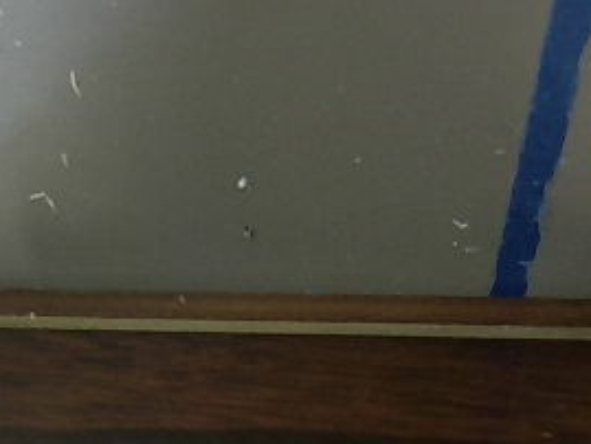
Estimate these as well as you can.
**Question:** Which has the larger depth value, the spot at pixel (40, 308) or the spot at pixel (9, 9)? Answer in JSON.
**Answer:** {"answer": "spot at pixel (40, 308)"}

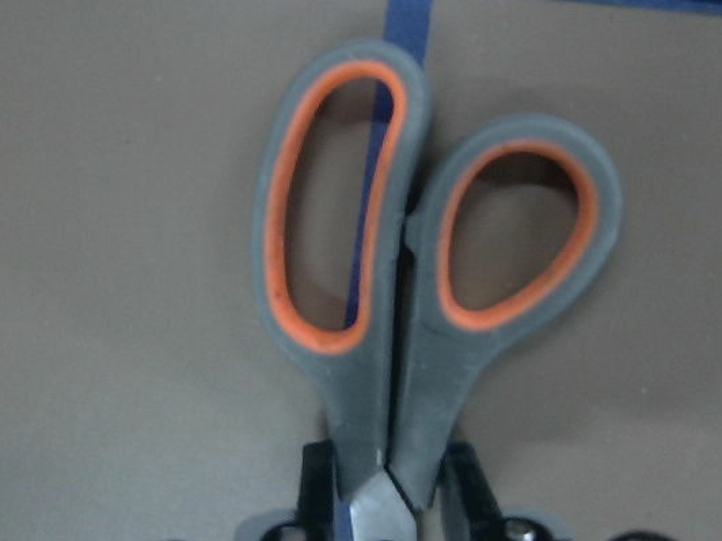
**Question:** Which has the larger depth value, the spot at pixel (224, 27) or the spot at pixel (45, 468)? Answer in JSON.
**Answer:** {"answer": "spot at pixel (45, 468)"}

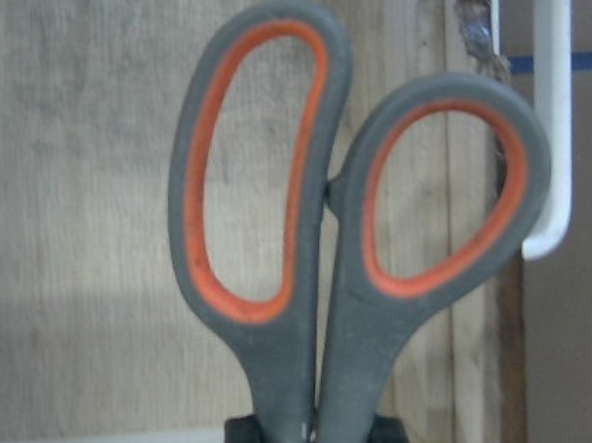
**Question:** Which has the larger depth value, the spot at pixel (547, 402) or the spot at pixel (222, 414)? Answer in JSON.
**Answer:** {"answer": "spot at pixel (547, 402)"}

